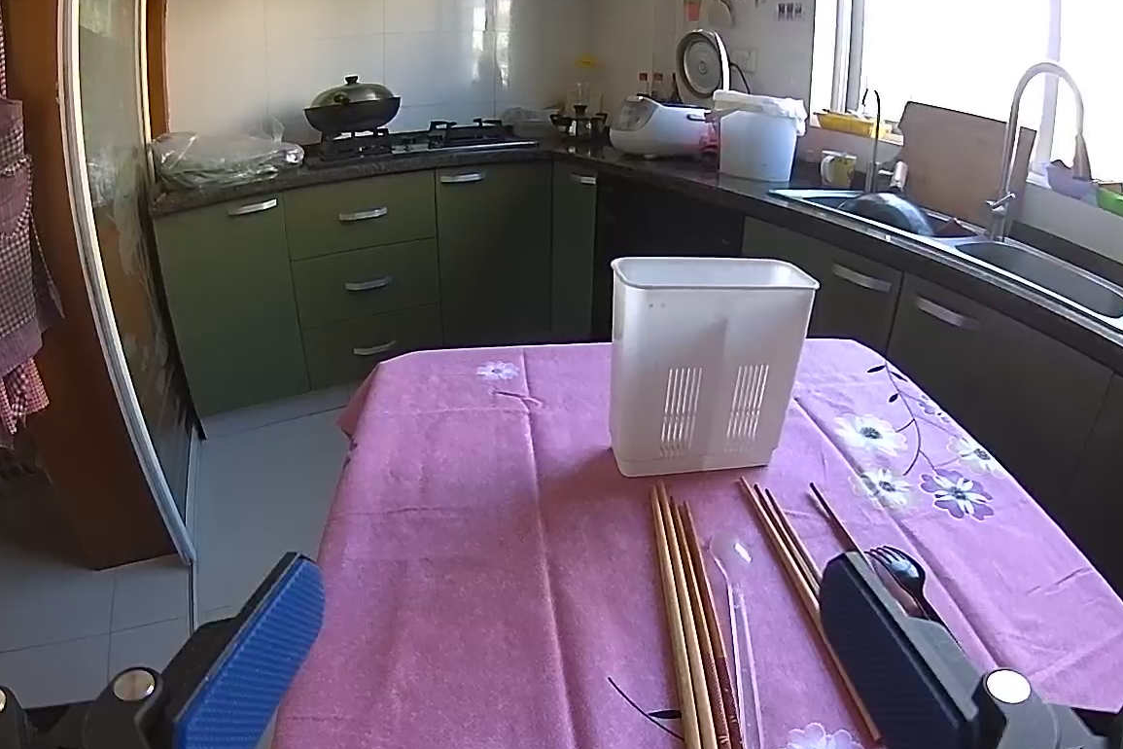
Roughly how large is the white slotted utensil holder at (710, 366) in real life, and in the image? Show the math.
Actual size ~ 16.5 cm
Edge pixels: (710, 470), (715, 257)
Apparent size = sqrt((715 - 710)**2 + (470 - 257)**2) = 213 px
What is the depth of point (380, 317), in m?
1.83
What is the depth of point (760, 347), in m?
0.41
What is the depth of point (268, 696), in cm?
8.5
